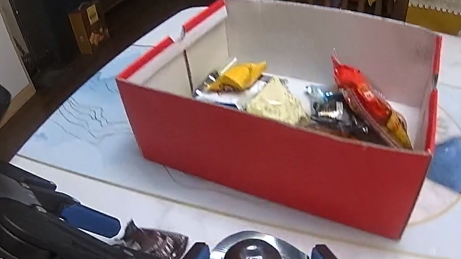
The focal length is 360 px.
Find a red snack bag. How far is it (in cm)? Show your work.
Pixel: (364, 99)
Edge pixels: (358, 115), (381, 93)
Size in the image = √((381 − 358)² + (115 − 93)²) = 32 px
True size ≈ 3.0 cm
Depth = focal length × true size / size in the image = 360 × 3.0 / 32 = 33.8 cm
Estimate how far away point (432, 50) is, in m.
0.355
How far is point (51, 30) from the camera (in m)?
1.867
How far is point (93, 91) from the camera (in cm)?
49.0
